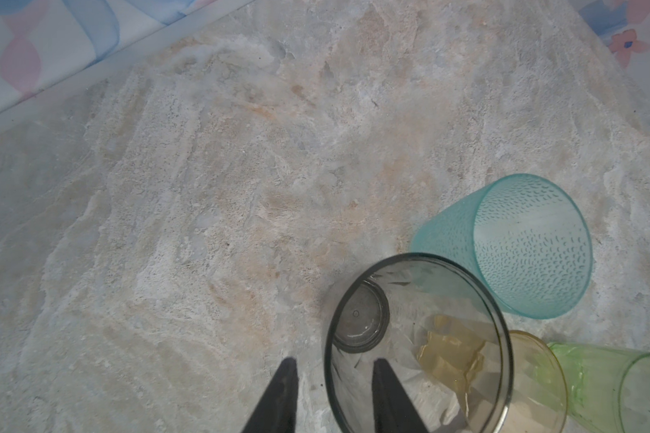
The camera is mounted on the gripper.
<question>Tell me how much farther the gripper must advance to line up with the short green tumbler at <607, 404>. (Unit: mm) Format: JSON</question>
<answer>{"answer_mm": 63}</answer>
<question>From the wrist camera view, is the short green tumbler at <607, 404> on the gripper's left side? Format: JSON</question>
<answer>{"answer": false}</answer>
